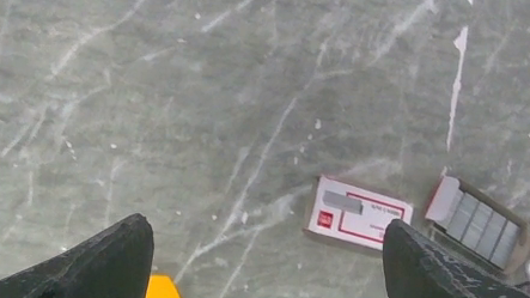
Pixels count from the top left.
Q: Is the red-and-white box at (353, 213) on the gripper's right or left side?
A: right
Q: How much more must the gripper move forward for its fingers to be level with the red-and-white box? In mm, please. Digits only.
A: 113
